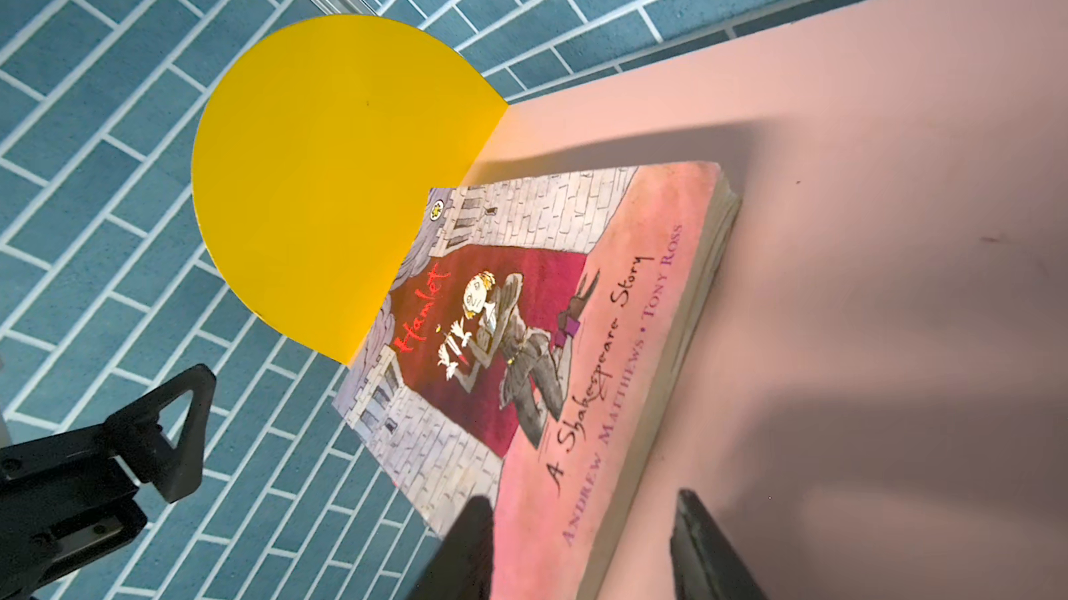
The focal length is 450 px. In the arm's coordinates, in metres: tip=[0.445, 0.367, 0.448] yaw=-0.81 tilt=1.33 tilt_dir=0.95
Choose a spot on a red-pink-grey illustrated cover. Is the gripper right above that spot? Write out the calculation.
Red-pink-grey illustrated cover: pixel (494, 393)
Where the gripper would land: (639, 543)
Gap right in the image ≈ -0.051 m
Gap up in the image ≈ 0.051 m
Image right, in the arm's axes = (cos(yaw), sin(yaw)) = (cos(-0.81), sin(-0.81)) = (0.689, -0.724)
Image up, in the arm's axes = (-sin(yaw), cos(yaw)) = (0.724, 0.689)
Move = gap right · image right + gap up · image up = -0.051 · (0.689, -0.724) + 0.051 · (0.724, 0.689) = (0.002, 0.072) m
New position = tip + move = (0.445, 0.367) + (0.002, 0.072) = (0.447, 0.439) m
Distance to move = √(0.002² + 0.072²) = 0.072 m
Lined up (within 0.02 m)? 0.072 ≥ 0.02, so no
